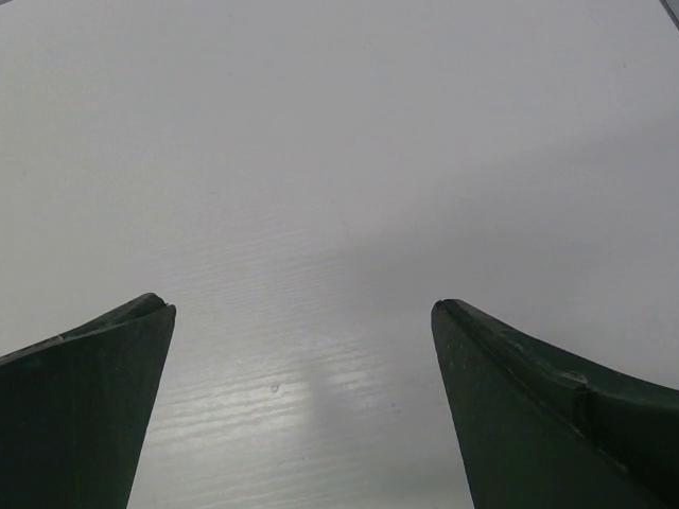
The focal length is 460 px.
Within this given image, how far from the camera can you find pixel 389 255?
25.4 cm

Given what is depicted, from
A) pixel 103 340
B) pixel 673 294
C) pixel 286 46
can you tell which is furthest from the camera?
pixel 286 46

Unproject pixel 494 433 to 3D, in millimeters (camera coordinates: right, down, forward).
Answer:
(34, 40, 104)

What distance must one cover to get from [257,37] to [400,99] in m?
0.12

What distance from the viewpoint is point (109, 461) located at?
4.02 inches

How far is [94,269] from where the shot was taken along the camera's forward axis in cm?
28.2

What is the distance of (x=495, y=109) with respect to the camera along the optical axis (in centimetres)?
27.3

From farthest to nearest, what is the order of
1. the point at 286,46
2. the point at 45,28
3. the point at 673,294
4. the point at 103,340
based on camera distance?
the point at 45,28 → the point at 286,46 → the point at 673,294 → the point at 103,340

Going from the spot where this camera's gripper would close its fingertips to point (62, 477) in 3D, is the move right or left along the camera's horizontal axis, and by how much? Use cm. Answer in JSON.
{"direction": "left", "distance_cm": 3.9}

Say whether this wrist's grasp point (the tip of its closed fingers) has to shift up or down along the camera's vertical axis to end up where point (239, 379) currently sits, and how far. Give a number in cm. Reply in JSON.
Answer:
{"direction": "down", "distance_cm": 5.0}

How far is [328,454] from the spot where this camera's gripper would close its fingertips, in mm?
112

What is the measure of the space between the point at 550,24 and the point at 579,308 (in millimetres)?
176

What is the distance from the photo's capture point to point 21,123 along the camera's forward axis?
1.108 ft

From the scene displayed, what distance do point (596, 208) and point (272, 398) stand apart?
19.5 centimetres

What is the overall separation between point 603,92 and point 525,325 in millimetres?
142

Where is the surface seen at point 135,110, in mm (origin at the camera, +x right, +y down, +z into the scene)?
(-148, -105, 321)

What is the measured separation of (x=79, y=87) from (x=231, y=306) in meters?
0.23

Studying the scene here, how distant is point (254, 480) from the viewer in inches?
8.92

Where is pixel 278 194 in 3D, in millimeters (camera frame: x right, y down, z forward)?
(-38, -37, 278)

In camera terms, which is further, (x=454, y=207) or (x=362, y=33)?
(x=362, y=33)

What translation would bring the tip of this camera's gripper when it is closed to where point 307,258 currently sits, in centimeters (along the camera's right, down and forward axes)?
(-0.6, -1.6, 11.3)

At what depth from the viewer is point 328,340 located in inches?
9.62

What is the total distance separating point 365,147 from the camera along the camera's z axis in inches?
11.00

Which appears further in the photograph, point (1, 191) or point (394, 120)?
point (1, 191)

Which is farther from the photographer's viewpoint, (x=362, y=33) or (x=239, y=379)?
(x=362, y=33)

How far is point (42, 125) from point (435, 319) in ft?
1.11

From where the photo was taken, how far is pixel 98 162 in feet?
1.02
